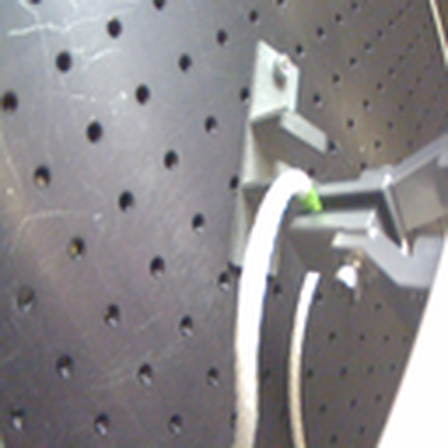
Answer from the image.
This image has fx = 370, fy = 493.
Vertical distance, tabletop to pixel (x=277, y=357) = 0 mm
